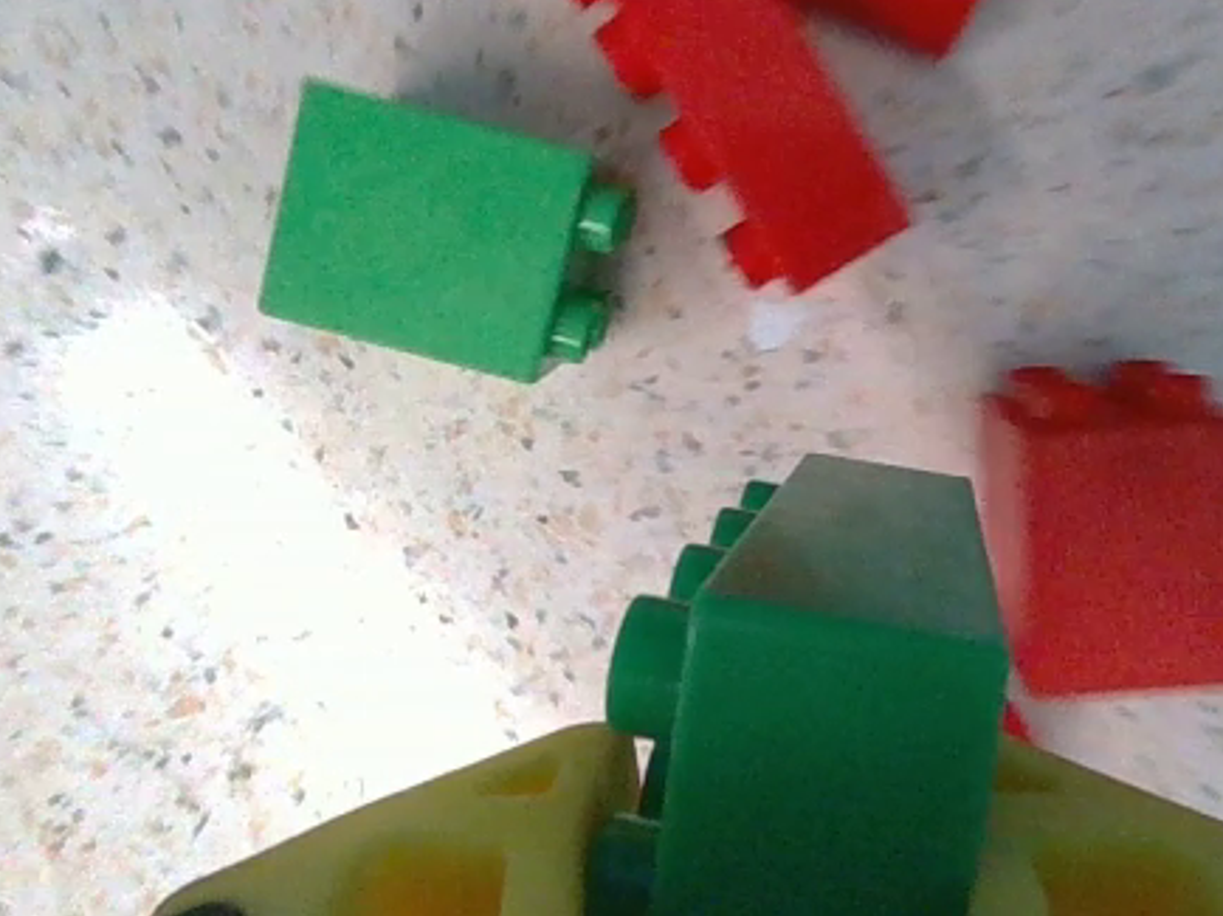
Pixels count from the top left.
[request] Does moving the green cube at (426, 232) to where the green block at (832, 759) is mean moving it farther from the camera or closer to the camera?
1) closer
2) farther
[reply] 1) closer
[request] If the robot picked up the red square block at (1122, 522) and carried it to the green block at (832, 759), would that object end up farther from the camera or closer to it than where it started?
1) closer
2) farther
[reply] 1) closer
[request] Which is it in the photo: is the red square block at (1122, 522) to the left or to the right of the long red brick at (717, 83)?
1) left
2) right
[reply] 2) right
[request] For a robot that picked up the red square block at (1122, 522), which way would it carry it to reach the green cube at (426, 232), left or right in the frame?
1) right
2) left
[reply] 2) left
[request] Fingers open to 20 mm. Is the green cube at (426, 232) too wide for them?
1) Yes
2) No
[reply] 1) Yes
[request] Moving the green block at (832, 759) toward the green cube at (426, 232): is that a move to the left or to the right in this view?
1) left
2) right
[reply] 1) left
